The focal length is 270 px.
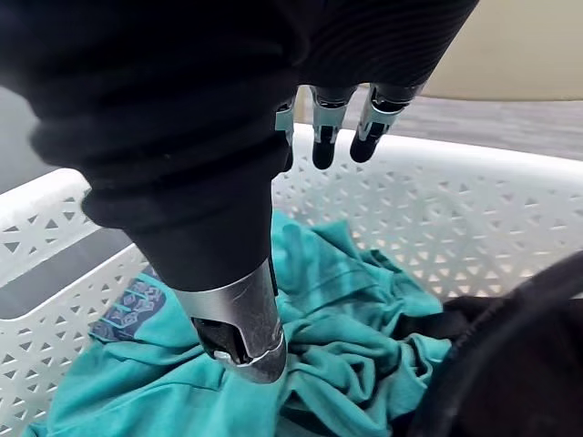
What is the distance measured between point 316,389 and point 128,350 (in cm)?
11.5

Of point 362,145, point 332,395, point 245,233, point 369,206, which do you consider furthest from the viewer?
point 369,206

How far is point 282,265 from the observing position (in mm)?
204

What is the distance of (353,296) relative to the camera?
0.182 m

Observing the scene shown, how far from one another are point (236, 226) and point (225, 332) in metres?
0.032

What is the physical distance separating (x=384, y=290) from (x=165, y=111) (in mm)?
174

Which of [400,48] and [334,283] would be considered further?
[334,283]

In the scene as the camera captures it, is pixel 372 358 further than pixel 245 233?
Yes

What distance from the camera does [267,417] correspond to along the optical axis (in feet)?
0.398

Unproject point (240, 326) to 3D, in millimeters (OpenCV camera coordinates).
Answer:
(-11, 26, 72)

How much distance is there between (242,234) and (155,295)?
15.3 centimetres

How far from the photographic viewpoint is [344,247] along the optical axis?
209 mm

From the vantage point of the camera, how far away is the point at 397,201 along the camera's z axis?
20.6cm

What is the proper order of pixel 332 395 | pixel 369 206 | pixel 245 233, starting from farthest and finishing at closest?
pixel 369 206 > pixel 332 395 > pixel 245 233

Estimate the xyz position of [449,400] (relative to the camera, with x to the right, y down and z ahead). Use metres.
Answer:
(0.081, 0.084, 0.134)

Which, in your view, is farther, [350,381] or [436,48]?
[350,381]

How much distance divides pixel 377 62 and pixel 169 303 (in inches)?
6.92

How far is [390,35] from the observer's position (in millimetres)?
64

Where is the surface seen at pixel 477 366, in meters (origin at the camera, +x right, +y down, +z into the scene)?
(0.100, 0.071, 0.141)

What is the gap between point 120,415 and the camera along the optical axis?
0.453 feet

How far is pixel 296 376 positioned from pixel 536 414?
0.416ft

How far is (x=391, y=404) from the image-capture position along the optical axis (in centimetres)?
13.2

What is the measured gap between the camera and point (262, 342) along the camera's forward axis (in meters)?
0.078
